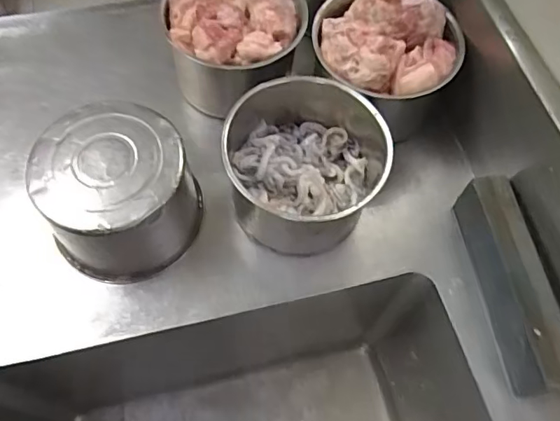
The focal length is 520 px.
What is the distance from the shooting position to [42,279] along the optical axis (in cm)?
58.6

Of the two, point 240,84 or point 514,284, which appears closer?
point 514,284

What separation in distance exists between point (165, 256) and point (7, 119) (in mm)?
309

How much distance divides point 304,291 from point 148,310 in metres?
0.173

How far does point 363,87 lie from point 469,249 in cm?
22.1

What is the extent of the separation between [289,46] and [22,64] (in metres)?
0.403

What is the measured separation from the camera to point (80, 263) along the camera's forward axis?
586mm

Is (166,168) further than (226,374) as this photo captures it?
No

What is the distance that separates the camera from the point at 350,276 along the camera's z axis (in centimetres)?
59.6

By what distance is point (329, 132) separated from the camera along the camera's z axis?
0.613 meters

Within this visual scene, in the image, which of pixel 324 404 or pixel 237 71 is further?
pixel 324 404

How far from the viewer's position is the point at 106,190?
1.666 feet

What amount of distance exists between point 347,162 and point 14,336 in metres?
0.419

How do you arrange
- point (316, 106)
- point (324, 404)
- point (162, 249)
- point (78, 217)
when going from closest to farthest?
point (78, 217), point (162, 249), point (316, 106), point (324, 404)

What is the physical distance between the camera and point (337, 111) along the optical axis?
2.090ft

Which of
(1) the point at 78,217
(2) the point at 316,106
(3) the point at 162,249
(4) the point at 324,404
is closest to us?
(1) the point at 78,217

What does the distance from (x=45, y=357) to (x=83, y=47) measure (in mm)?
443

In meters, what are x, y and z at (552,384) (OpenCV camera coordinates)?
(0.257, 0.163, 0.505)

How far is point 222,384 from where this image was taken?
2.896 feet

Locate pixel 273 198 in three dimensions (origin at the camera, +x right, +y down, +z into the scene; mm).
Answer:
(-8, -14, 592)

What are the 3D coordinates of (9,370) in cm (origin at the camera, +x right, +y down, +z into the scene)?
(-28.5, 16.9, 54.9)

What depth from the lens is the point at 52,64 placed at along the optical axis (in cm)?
73.3

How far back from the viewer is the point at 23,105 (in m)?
0.699
